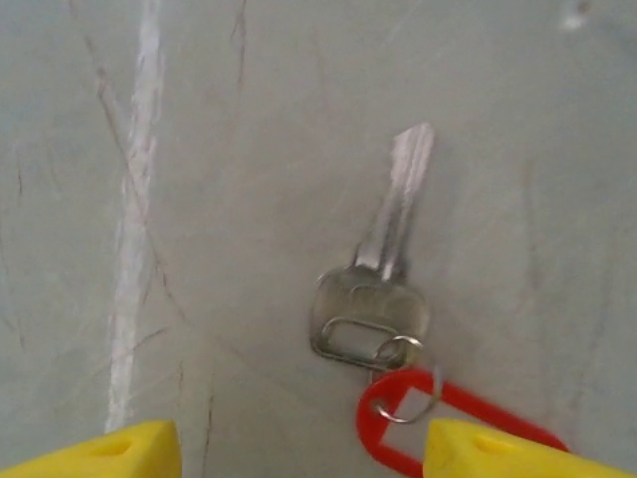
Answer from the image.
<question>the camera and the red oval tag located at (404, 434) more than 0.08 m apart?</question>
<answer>Yes</answer>
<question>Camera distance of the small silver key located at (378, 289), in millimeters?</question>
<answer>113 mm from the camera.</answer>
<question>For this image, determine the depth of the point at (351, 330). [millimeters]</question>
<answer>Somewhere near 114 mm.</answer>
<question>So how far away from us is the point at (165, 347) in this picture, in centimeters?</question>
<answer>About 11.5 cm.</answer>
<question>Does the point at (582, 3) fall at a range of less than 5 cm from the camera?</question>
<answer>No</answer>
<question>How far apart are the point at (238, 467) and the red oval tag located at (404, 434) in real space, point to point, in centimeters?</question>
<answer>Around 3.8 cm.</answer>
